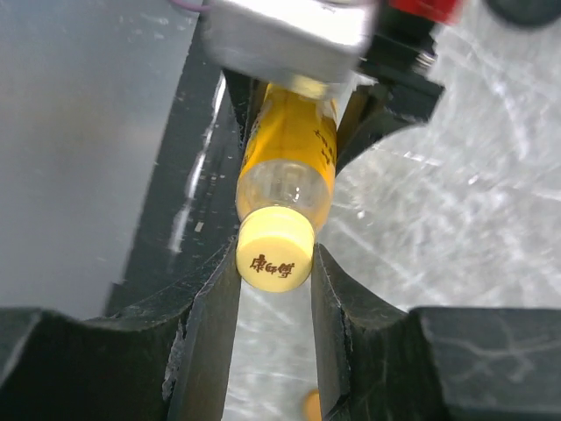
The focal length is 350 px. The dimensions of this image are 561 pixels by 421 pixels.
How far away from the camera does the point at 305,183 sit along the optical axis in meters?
0.15

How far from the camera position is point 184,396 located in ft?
0.24

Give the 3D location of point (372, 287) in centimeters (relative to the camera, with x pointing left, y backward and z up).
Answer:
(-10.0, -40.4, -9.2)

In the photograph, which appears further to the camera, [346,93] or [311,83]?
[346,93]

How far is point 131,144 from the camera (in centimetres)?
41.1

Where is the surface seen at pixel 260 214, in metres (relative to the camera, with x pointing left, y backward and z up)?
(0.010, -0.134, -0.002)

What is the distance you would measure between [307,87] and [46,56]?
465 mm

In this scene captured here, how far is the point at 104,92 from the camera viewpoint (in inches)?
16.37

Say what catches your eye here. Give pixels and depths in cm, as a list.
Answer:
- pale yellow bottle cap (274, 249): 12.8 cm

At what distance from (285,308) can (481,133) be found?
0.32m

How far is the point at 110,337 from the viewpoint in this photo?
0.04m

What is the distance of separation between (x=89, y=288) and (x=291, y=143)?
1.145 ft

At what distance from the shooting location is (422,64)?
14.3 cm

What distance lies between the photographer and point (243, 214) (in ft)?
0.51

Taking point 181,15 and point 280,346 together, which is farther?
point 181,15

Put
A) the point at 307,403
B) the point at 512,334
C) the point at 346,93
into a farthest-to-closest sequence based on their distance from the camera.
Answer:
the point at 307,403
the point at 346,93
the point at 512,334

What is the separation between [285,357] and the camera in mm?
397

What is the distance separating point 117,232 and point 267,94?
28.7 centimetres
